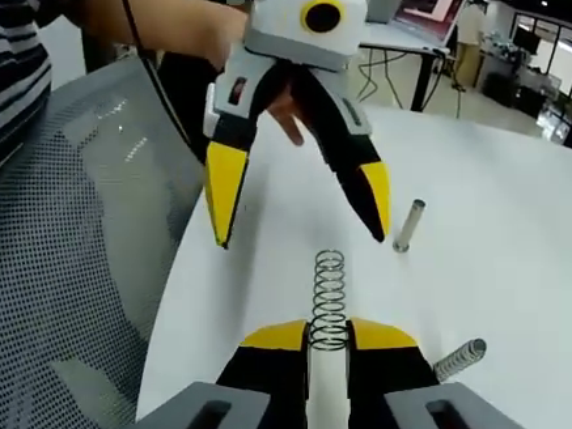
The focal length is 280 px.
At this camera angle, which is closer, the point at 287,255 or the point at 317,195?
the point at 287,255

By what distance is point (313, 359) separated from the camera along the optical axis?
0.180 m

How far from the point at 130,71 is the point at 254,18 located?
0.165 m

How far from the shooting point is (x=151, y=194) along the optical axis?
0.259 m

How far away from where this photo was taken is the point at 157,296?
235mm

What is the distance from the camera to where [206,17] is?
0.200 metres

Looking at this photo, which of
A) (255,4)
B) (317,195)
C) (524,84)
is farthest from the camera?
(524,84)

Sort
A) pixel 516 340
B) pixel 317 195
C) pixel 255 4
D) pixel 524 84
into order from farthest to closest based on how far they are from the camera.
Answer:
pixel 524 84 → pixel 317 195 → pixel 516 340 → pixel 255 4

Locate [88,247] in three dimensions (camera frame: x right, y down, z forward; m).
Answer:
(-0.166, 0.029, 0.187)

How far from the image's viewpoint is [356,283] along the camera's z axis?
22.9cm

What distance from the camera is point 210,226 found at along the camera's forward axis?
0.277 meters

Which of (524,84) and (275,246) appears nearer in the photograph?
(275,246)

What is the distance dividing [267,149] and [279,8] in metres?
0.261

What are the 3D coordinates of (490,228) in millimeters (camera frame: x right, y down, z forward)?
(250, 20, 275)

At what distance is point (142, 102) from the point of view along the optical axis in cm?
24.6

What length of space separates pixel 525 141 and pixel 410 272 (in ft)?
1.975

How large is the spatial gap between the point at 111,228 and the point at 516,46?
17.770 feet

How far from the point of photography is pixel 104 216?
207 mm

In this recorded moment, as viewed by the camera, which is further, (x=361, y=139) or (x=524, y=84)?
(x=524, y=84)

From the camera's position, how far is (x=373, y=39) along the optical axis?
0.473m

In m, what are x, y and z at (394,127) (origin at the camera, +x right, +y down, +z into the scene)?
(0.200, -0.163, 0.470)

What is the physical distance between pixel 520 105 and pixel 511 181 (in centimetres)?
515.4

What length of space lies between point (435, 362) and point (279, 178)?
26.3cm
